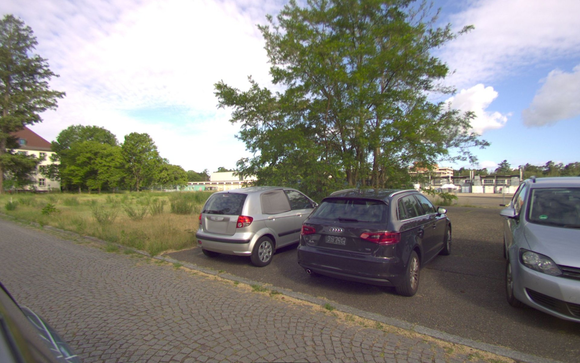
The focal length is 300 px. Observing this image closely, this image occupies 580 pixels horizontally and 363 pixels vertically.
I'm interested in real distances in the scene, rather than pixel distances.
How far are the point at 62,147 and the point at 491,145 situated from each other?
296 ft

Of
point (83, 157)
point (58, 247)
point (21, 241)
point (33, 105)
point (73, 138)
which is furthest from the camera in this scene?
point (73, 138)

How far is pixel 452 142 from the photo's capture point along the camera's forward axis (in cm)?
1480

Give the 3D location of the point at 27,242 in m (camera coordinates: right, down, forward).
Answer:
(-7.52, 1.75, 8.80)

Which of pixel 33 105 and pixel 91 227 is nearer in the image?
pixel 91 227

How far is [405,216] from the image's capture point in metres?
4.19

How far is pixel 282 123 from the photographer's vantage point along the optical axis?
10.5 metres

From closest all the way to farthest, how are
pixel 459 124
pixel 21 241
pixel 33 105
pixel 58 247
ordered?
1. pixel 58 247
2. pixel 21 241
3. pixel 459 124
4. pixel 33 105

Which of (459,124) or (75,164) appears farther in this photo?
(75,164)

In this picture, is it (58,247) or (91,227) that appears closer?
(58,247)

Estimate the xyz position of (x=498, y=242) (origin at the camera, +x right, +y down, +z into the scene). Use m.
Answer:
(5.19, 1.46, 7.34)

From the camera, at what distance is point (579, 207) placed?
523 cm

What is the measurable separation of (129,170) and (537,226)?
61244 millimetres

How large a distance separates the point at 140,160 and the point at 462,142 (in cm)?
5251

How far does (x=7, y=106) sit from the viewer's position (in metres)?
50.1

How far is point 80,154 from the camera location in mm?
64329

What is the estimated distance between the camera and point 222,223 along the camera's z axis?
5.71 meters

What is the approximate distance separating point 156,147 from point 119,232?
5298 centimetres

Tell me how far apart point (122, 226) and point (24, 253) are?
13.5ft

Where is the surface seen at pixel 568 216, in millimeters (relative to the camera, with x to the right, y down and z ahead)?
(4438, 552, 4717)

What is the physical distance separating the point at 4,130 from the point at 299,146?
202 feet

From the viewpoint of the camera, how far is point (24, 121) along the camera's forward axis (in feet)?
161

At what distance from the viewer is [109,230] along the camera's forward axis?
375 inches
